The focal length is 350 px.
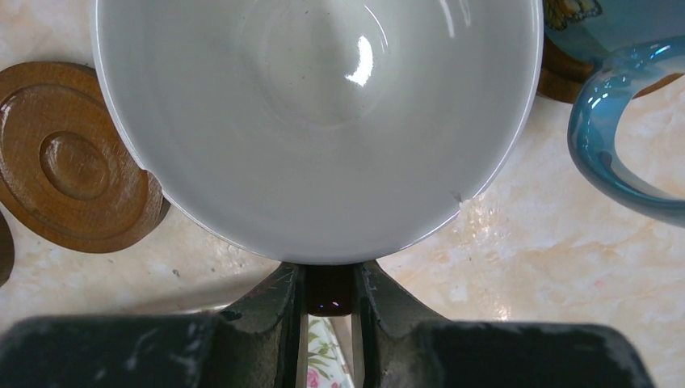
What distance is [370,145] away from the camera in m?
0.13

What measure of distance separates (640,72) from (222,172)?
144 mm

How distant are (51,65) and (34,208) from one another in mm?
87

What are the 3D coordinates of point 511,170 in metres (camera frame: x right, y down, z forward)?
(0.089, -0.013, 0.184)

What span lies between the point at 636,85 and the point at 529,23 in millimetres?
70

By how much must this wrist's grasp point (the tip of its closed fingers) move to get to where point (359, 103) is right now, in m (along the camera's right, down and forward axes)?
(0.011, -0.060, 0.002)

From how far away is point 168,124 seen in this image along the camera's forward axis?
3.88 inches

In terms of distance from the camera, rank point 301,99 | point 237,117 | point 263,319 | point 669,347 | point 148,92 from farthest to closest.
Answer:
point 669,347 > point 301,99 > point 237,117 > point 148,92 > point 263,319

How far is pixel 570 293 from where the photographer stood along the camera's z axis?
206 mm

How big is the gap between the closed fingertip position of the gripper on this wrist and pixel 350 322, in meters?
0.10

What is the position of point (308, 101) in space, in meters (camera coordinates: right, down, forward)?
(-0.015, -0.040, 0.147)

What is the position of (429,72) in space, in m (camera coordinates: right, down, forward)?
(0.029, -0.042, 0.118)

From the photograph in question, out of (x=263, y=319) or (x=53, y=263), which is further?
(x=53, y=263)

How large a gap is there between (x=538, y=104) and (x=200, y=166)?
0.16 m

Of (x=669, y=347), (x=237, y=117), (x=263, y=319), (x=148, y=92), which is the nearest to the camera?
(x=263, y=319)

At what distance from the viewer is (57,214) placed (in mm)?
206

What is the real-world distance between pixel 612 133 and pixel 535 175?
0.05m

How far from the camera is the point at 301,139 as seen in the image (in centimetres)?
13.3

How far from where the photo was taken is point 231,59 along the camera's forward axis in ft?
0.41

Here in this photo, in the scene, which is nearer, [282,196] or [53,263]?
[282,196]

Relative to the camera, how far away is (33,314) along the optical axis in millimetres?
248

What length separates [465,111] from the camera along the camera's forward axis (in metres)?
0.10

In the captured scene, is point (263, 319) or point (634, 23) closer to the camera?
point (263, 319)

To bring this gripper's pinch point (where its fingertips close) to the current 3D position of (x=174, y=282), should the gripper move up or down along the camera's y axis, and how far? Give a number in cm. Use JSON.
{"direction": "down", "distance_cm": 3.6}

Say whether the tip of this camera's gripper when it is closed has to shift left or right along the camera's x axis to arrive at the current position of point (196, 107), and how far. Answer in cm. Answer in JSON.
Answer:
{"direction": "left", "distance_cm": 4.1}

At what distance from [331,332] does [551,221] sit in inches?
5.77

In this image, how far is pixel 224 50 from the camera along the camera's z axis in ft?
0.40
